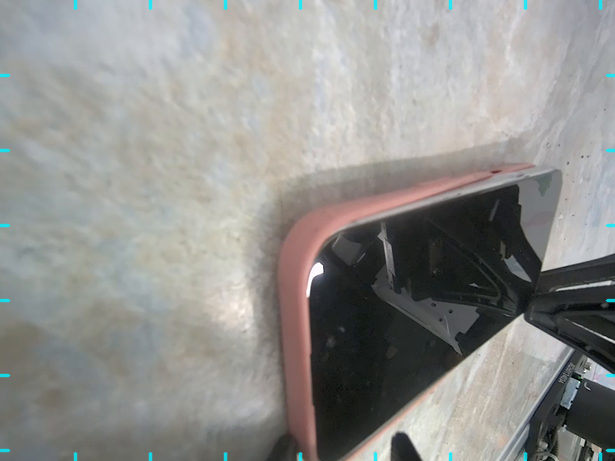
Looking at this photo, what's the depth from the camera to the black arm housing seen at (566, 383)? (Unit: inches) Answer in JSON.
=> {"result_in": 15.0}
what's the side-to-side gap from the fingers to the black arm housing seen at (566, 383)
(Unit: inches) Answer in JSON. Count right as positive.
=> {"right_in": 10.3}
